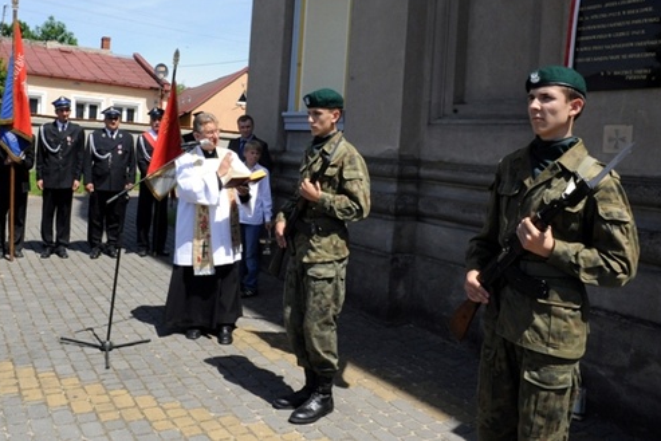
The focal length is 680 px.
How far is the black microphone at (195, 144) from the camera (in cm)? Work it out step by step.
Edge pixels: (181, 146), (214, 145)
Real size parallel to the image plane ~ 30.3 cm
Apparent size = sqrt((214 - 181)**2 + (146 - 145)**2) = 33 px
Depth = focal length * real size / apparent size = 680 * 30.3 / 33 = 624.4 cm
